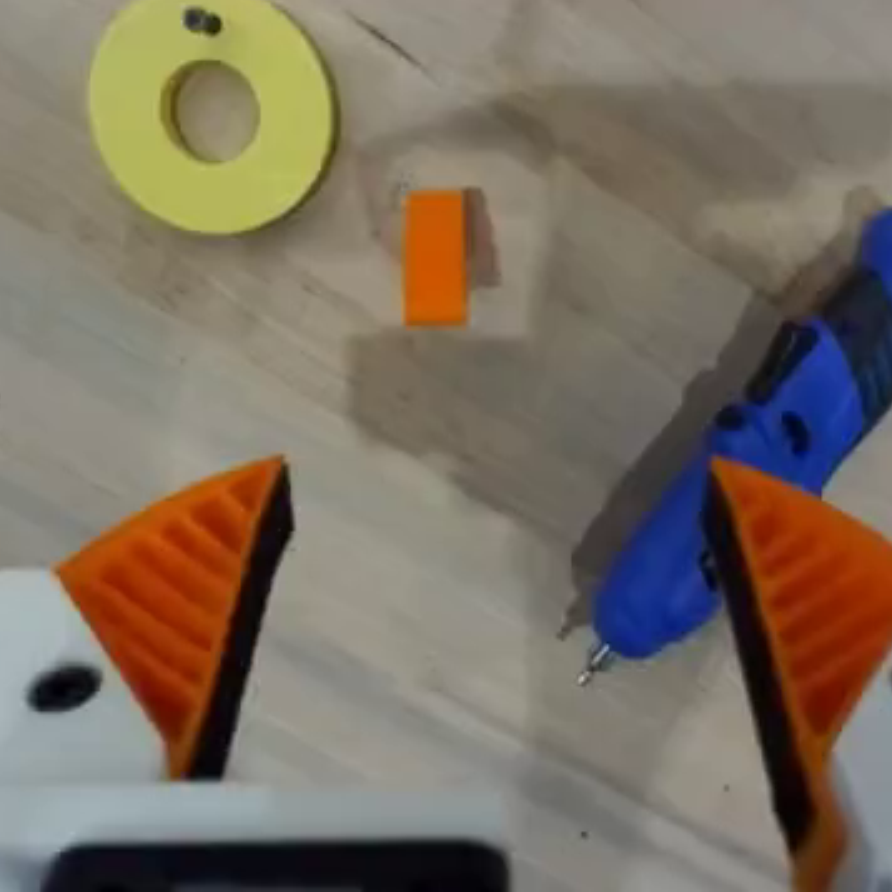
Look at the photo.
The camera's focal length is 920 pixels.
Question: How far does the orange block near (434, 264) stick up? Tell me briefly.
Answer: The orange block near (434, 264) rises 8.8 cm from the work surface.

